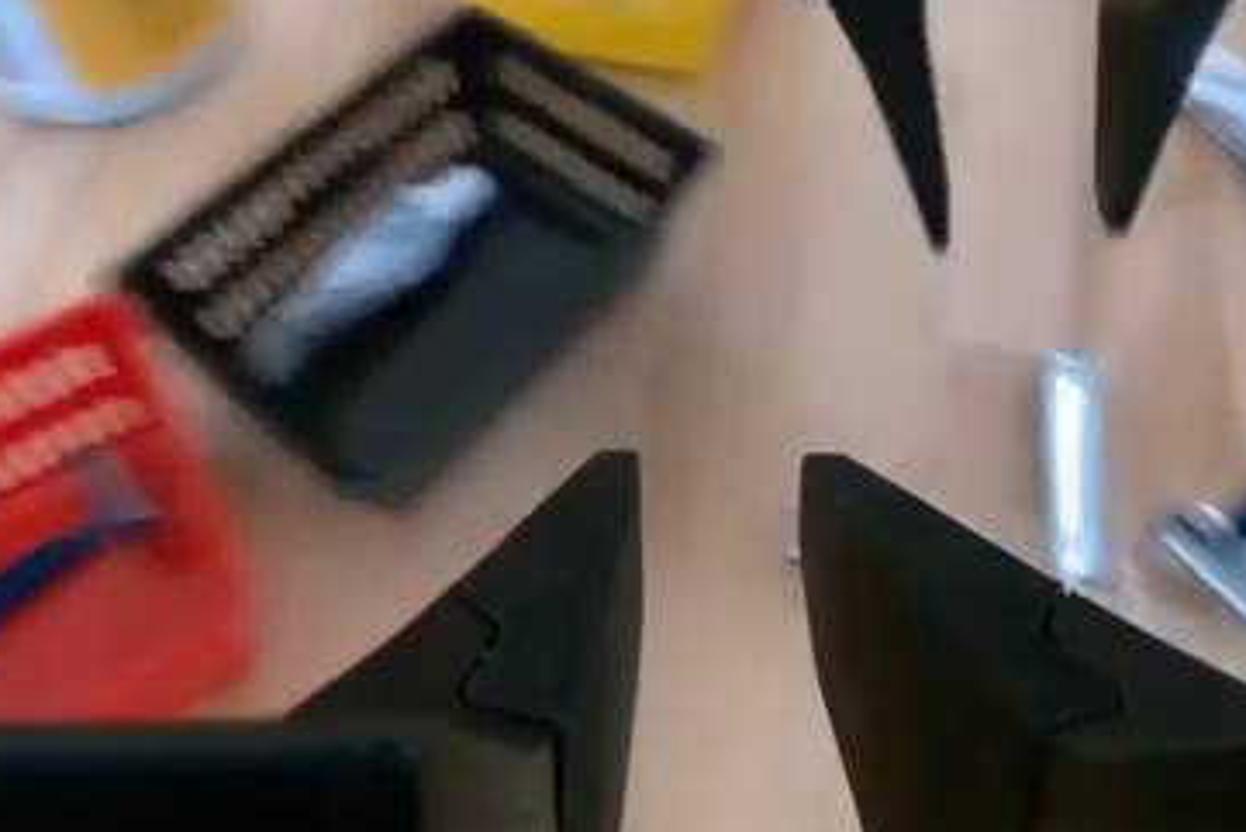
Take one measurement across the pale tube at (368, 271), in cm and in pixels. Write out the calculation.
Actual size ≈ 10.2 cm
Edge pixels: (254, 367), (487, 173)
Size in the image = √((487 - 254)² + (367 - 173)²) = 303 px
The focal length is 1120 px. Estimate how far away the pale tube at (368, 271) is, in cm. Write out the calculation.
Depth = focal length × actual size / size in the image = 1120 × 10.2 / 303 = 37.7 cm
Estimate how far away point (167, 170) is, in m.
0.419
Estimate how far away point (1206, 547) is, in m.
0.314
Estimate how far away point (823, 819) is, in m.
0.290
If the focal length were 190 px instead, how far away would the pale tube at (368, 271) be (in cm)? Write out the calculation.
Depth = focal length × actual size / size in the image = 190 × 10.2 / 303 = 6.4 cm
